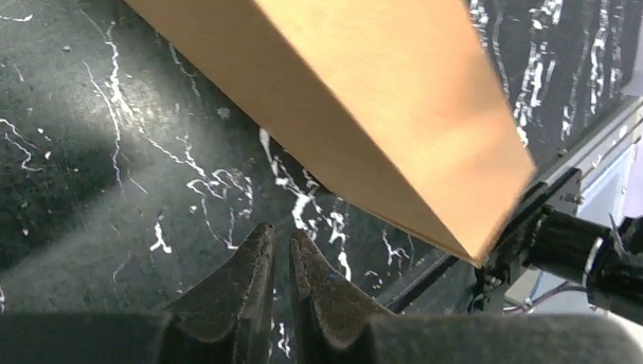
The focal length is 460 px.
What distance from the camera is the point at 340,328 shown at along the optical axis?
2.75 inches

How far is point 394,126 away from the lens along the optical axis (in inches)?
5.49

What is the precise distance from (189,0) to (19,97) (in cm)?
7.4

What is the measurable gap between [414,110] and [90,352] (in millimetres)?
126

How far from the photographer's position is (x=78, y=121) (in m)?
0.161

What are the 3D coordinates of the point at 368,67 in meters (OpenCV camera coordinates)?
(0.012, -0.031, 0.124)

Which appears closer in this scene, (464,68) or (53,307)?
(464,68)

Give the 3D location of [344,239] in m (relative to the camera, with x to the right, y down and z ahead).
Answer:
(0.014, 0.036, 0.286)

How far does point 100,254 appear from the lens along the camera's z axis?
18.0 cm

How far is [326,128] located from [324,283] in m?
0.070

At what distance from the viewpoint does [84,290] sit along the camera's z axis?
0.179 meters

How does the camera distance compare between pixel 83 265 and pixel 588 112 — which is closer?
pixel 83 265

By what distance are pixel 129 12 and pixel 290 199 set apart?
12.2 cm

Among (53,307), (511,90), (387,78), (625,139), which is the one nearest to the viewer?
(387,78)

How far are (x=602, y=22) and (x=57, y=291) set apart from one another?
52.5 centimetres

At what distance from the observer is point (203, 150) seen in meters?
0.201

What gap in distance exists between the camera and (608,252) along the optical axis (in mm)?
422

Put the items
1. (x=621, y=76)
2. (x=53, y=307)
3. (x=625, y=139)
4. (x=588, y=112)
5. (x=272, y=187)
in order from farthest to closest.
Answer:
(x=625, y=139), (x=621, y=76), (x=588, y=112), (x=272, y=187), (x=53, y=307)

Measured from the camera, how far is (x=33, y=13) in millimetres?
142

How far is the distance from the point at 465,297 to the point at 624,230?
155mm

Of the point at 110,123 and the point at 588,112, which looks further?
the point at 588,112

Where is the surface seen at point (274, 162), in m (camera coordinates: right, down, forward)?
(-0.024, -0.010, 0.231)

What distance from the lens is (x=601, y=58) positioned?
1.636 ft
